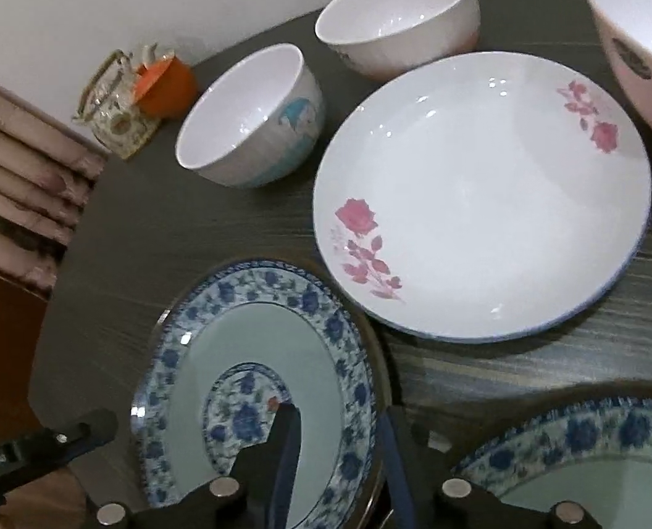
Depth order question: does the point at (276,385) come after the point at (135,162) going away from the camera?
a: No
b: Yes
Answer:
a
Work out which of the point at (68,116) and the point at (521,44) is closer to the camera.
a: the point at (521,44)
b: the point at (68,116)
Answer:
a
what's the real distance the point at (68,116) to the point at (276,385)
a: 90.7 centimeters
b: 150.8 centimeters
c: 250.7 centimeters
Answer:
a
